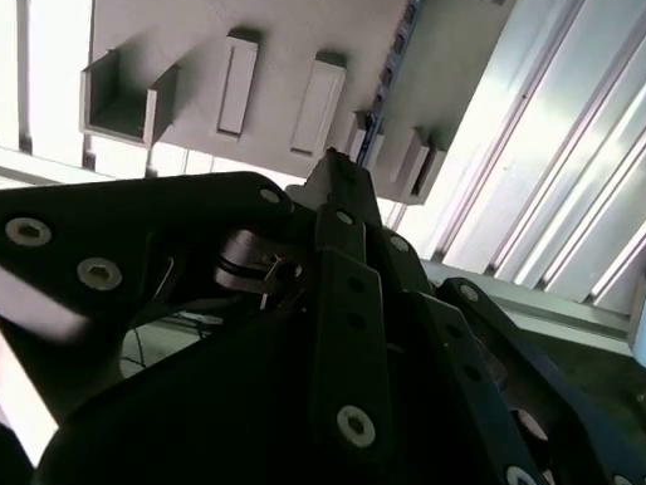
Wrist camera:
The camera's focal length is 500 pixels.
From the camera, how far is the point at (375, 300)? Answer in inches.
3.7
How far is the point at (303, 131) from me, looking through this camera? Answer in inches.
11.0
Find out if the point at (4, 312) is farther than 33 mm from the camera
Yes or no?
yes
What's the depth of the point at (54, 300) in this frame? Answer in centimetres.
6.7
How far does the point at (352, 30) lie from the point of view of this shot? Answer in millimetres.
255
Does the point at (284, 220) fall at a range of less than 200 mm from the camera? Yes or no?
yes
